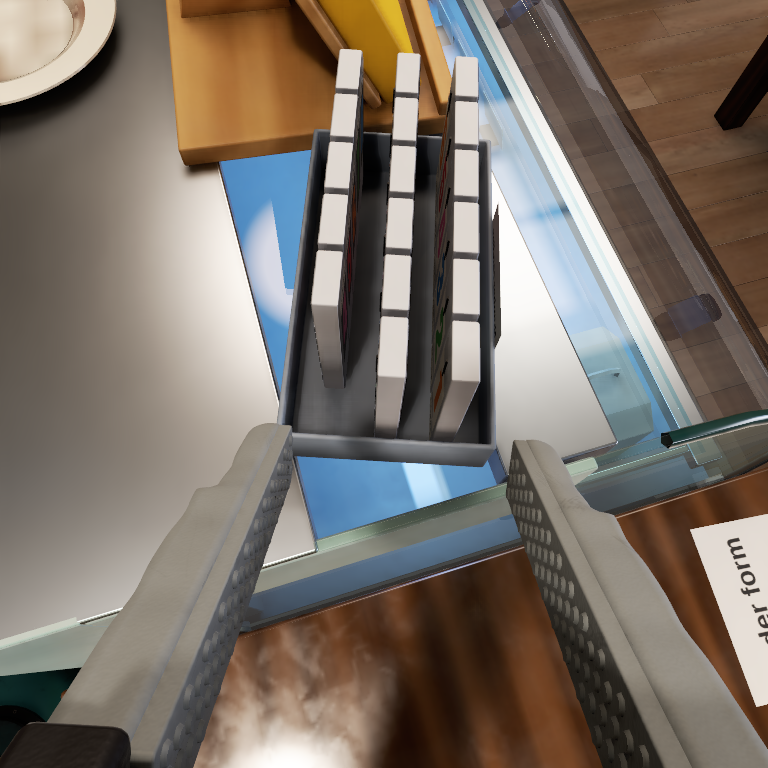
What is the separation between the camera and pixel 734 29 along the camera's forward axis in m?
2.20

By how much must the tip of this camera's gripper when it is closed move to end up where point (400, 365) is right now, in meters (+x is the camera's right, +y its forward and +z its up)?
(0.002, 0.083, 0.028)

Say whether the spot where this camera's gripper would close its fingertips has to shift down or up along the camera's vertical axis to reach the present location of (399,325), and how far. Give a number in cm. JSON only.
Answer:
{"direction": "up", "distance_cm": 4.5}

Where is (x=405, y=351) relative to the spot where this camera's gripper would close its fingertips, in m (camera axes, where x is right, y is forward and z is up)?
(0.004, 0.085, 0.034)

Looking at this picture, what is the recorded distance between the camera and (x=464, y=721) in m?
0.50

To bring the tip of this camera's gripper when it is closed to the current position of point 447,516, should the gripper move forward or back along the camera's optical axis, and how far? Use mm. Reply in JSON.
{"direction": "forward", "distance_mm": 166}

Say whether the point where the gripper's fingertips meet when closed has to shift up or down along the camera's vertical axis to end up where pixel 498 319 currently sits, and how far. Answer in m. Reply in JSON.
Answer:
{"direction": "up", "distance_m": 0.055}

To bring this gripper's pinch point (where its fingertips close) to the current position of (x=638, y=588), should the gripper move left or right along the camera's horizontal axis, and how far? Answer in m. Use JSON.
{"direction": "right", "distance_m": 0.038}

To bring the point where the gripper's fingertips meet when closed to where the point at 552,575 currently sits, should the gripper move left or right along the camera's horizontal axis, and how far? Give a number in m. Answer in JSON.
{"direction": "right", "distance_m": 0.028}

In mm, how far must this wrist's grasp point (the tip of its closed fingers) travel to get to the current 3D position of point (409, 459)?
163

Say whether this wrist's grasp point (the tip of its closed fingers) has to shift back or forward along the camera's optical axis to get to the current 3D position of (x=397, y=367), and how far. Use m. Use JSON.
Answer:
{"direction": "forward", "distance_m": 0.082}

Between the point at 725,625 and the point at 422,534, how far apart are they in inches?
13.43

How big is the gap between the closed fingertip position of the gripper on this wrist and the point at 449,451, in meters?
0.15

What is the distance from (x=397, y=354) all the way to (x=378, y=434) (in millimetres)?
78

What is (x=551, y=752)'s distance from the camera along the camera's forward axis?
0.49 m

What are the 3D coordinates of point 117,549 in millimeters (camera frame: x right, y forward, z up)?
(-136, 314, -85)

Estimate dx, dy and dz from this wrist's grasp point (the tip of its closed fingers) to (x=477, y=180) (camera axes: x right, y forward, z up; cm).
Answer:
(3.9, 12.0, 11.6)

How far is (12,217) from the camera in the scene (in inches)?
15.34

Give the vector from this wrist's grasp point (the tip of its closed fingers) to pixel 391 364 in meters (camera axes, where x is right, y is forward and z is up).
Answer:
(-0.001, 0.083, 0.029)

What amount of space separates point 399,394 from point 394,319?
3.2 centimetres
